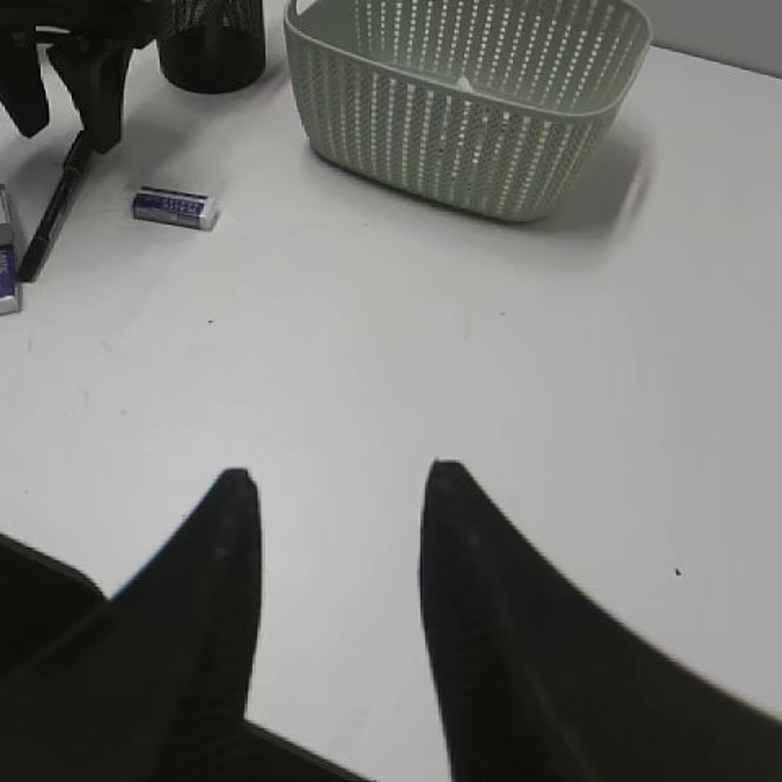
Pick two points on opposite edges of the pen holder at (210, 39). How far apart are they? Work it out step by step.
Physical size ≈ 7.4 cm
Opposite edges: (158, 47), (264, 47)
Apparent size = 264 - 158 = 106 px
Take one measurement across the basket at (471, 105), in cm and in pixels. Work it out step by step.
Physical size ≈ 19.0 cm
Opposite edges: (298, 110), (616, 110)
Apparent size = 616 - 298 = 318 px
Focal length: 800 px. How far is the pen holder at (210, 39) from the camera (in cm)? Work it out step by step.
Distance = focal length * physical size / apparent size = 800 * 7.4 / 106 = 55.8 cm
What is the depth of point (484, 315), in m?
0.451
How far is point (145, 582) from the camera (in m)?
0.085
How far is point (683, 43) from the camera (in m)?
0.638
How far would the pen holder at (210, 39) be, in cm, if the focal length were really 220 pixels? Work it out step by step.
Distance = focal length * physical size / apparent size = 220 * 7.4 / 106 = 15.4 cm
